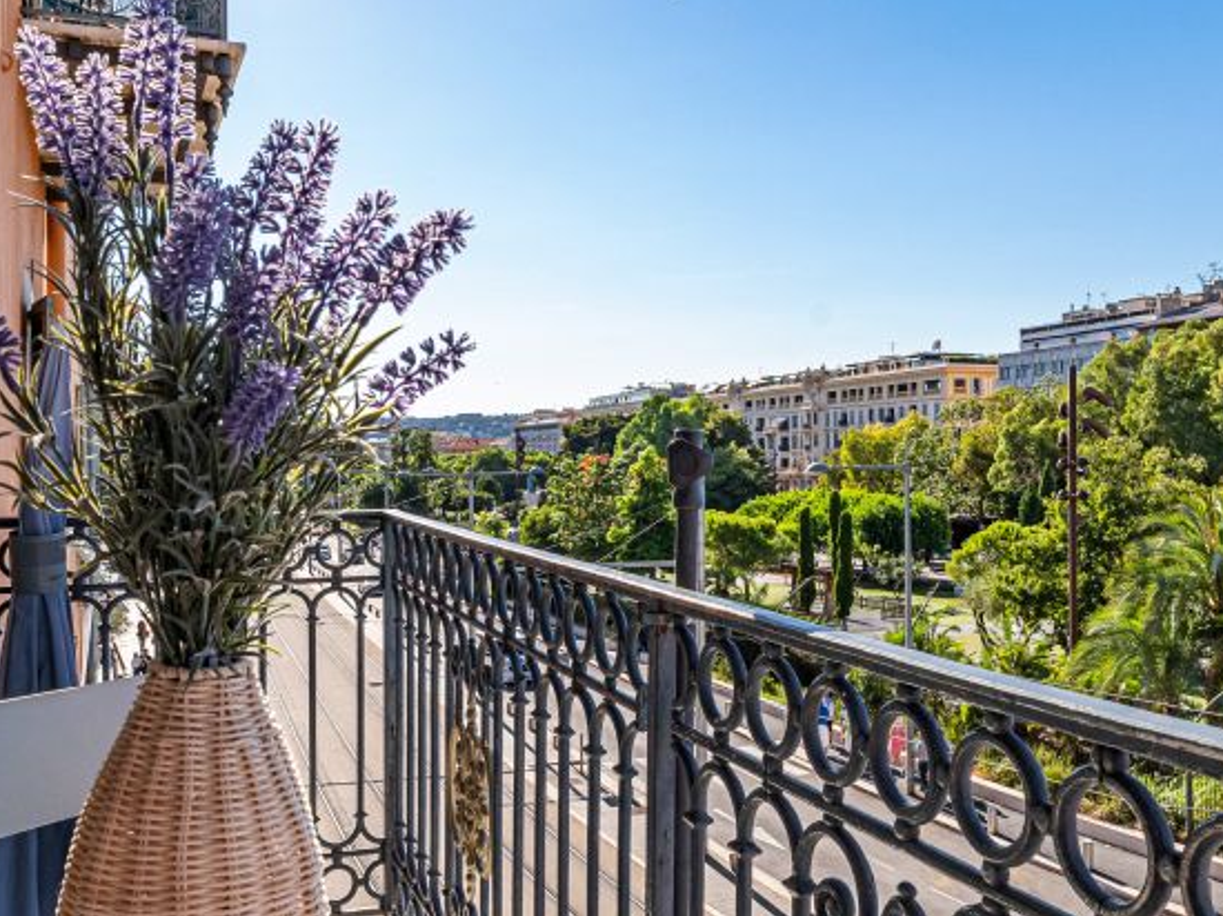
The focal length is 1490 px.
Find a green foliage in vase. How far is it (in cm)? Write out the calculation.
Location: (201, 341)
Edge pixels: (150, 10), (247, 652)
Span in pixels = √((247 - 150)² + (652 - 10)²) = 649 px
Physical span ≈ 33.1 cm
Depth = focal length × physical span / span in pixels = 1490 × 33.1 / 649 = 76.0 cm
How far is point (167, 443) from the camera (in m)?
0.74
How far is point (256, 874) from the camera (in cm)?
74.2
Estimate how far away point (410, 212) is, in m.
0.83
